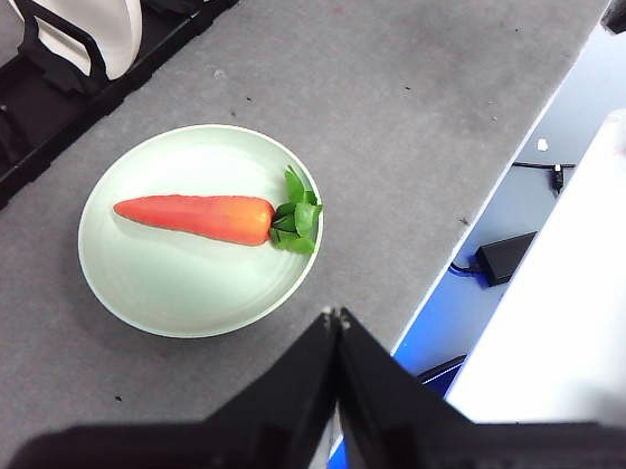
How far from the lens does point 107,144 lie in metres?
0.498

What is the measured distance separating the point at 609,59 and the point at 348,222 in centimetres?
152.4

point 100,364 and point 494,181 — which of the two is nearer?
point 100,364

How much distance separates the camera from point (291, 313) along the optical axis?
0.423m

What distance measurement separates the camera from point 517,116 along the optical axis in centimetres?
50.8

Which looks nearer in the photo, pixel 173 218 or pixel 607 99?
pixel 173 218

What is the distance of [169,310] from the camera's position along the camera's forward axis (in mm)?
425

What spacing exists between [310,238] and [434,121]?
190 millimetres

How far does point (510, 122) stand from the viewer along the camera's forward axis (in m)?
0.506

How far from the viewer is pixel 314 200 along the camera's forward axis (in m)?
0.441

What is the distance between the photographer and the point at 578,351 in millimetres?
401

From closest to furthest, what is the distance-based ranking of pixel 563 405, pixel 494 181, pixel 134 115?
pixel 563 405 → pixel 494 181 → pixel 134 115

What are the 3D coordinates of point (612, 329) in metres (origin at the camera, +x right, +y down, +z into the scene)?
(0.244, 0.078, 0.408)

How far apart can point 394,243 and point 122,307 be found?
0.233m

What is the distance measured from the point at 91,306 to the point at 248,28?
33.7cm

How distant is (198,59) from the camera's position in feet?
1.787

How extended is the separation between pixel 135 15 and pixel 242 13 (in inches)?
6.94

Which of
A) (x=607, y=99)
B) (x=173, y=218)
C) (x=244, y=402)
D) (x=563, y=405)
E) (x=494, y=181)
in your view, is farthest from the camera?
(x=607, y=99)

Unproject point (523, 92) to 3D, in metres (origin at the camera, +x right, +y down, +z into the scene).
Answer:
(0.221, -0.150, 0.523)

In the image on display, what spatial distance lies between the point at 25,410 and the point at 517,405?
0.369 m

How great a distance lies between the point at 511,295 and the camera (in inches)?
16.54

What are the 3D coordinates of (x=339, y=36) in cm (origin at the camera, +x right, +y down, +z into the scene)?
(2.9, -22.0, 55.9)

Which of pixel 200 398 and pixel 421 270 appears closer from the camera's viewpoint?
pixel 200 398
